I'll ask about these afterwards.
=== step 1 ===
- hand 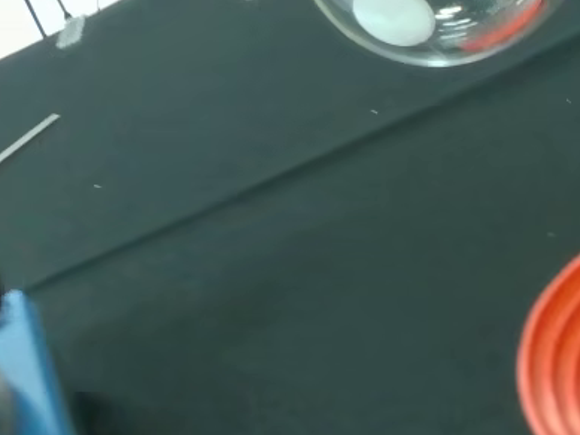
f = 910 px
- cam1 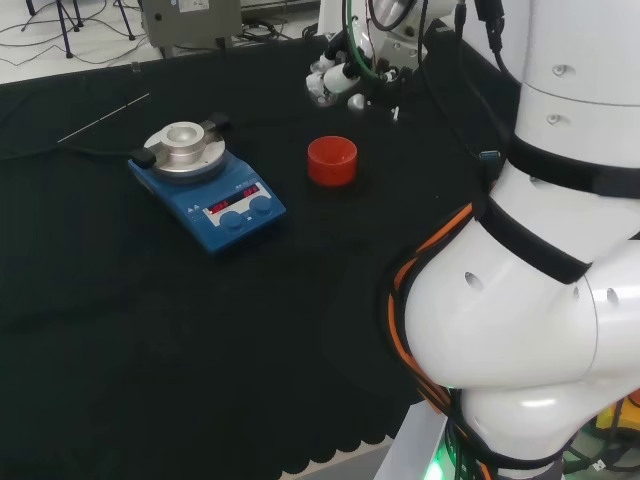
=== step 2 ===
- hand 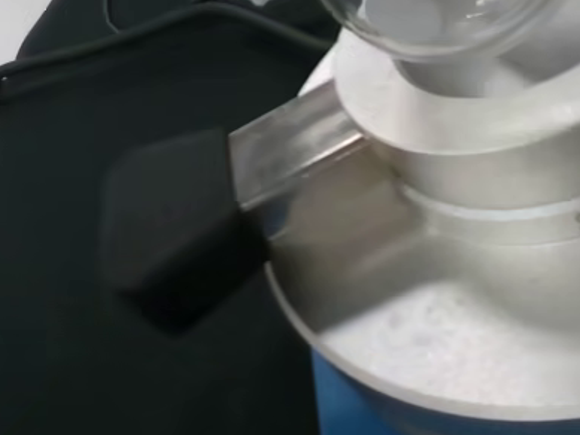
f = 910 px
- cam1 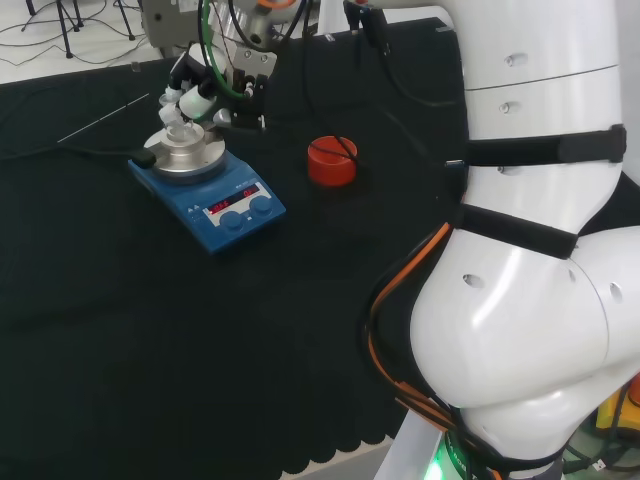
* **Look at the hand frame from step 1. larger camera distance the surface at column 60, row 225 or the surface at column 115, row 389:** the surface at column 60, row 225
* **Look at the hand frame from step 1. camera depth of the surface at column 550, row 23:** 449 millimeters
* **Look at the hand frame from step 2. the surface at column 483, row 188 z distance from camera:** 160 millimeters
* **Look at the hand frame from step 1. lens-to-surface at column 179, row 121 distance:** 553 millimeters
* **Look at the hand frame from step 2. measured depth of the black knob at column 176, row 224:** 184 millimeters
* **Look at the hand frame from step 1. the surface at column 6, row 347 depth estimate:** 349 millimeters
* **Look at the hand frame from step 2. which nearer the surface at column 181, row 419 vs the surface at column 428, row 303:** the surface at column 428, row 303
